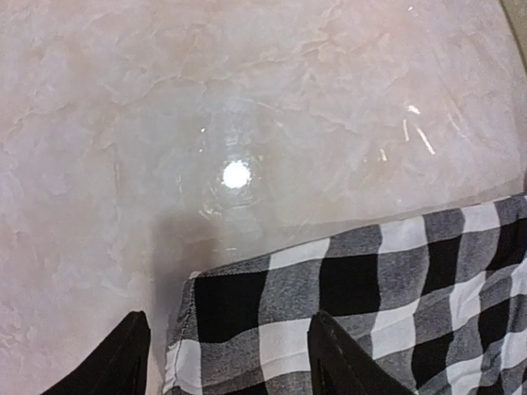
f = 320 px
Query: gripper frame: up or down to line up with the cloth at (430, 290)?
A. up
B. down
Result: B
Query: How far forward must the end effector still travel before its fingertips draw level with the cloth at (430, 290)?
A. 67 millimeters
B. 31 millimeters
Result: A
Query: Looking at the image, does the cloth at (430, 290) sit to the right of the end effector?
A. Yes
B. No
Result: A
